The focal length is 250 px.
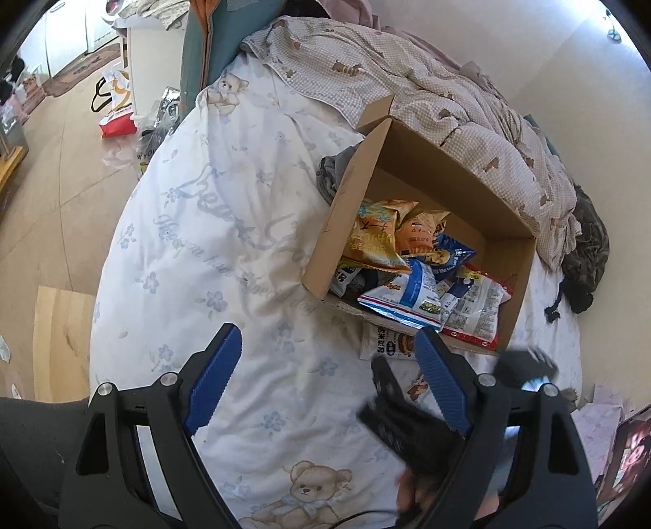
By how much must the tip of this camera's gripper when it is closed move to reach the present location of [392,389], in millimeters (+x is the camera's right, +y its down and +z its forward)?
(56, 74, 57)

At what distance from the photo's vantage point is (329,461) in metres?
0.209

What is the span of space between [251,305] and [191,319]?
65mm

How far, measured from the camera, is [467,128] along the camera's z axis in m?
0.433

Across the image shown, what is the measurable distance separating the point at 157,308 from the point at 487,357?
48.7 centimetres

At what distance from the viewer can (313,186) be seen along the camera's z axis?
1.131ft

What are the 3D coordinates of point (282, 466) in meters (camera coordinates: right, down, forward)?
(-0.045, 0.210, 0.190)

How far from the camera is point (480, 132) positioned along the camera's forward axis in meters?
0.425

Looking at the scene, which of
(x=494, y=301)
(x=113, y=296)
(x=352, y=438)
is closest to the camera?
(x=113, y=296)

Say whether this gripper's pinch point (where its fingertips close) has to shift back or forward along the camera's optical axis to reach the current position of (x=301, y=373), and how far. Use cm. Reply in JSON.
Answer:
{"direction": "forward", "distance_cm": 11.3}

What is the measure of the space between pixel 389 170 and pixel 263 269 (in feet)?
0.661

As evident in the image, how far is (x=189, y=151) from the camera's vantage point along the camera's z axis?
290 millimetres

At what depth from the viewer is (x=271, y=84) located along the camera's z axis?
40.1cm

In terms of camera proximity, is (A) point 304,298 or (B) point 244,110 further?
(B) point 244,110

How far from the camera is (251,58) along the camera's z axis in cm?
40.8

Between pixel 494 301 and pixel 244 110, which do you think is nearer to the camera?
pixel 494 301

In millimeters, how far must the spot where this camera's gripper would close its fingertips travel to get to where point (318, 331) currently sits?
145

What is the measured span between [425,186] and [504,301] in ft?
0.655

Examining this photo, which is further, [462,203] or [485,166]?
[485,166]

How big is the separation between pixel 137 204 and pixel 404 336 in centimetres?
38.0

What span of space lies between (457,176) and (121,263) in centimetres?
39.5

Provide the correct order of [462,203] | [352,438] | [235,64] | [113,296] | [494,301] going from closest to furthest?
1. [113,296]
2. [352,438]
3. [494,301]
4. [462,203]
5. [235,64]

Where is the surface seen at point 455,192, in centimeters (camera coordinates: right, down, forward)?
(16.5, -8.9, 28.5)

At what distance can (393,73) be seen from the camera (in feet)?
1.624

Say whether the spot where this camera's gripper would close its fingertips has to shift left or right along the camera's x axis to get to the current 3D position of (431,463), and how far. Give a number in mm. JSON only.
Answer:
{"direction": "right", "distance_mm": 69}

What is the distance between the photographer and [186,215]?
256mm

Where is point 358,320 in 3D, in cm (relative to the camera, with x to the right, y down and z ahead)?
(3.7, 7.0, 28.9)
